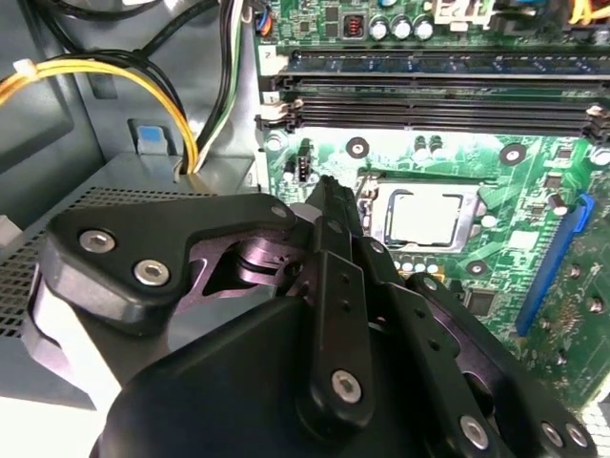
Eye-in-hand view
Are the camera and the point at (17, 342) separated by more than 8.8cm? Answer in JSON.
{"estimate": true}

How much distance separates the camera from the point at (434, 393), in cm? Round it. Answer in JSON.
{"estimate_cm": 7}

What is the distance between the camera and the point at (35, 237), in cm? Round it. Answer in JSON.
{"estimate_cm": 16}

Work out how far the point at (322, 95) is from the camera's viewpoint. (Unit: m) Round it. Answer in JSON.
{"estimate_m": 0.18}

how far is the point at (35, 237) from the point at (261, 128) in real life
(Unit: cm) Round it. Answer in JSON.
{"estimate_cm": 11}

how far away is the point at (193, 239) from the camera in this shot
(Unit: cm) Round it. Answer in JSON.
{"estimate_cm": 8}

